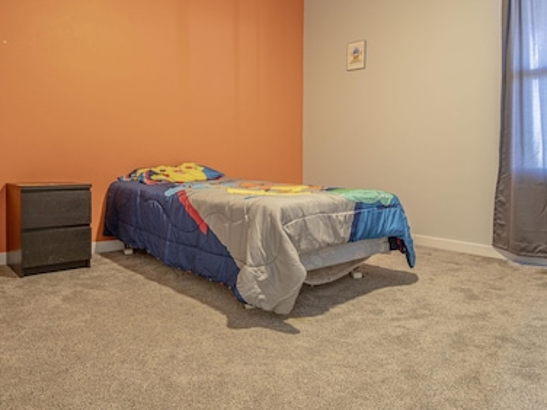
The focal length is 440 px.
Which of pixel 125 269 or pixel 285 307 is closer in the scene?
pixel 285 307

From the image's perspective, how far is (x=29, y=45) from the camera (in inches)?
120

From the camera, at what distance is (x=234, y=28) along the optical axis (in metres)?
4.18

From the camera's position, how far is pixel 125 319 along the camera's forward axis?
6.94ft

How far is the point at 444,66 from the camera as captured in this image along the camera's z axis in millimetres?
3642

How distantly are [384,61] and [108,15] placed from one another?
8.04 feet

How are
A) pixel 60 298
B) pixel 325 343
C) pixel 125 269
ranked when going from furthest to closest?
pixel 125 269, pixel 60 298, pixel 325 343

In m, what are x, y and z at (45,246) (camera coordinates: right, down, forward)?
(-1.42, 0.25, 2.79)

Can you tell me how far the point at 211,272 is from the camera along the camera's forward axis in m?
2.47

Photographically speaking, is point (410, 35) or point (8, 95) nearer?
point (8, 95)

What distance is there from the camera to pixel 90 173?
11.2 ft

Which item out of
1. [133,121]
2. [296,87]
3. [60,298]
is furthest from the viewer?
[296,87]

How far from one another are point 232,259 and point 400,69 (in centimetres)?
261

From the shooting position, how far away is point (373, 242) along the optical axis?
269cm

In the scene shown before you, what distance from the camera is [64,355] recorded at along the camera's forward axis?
5.66 ft

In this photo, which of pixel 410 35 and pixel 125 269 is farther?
pixel 410 35

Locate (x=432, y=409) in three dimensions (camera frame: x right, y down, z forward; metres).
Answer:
(0.48, 0.61, 1.38)

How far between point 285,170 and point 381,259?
1.78 metres

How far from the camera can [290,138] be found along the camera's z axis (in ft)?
15.8

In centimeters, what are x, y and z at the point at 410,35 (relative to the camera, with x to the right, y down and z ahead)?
(123, -151, 384)

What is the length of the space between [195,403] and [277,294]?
0.73 meters

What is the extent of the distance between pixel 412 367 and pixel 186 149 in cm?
285

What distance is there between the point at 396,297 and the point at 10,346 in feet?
6.03
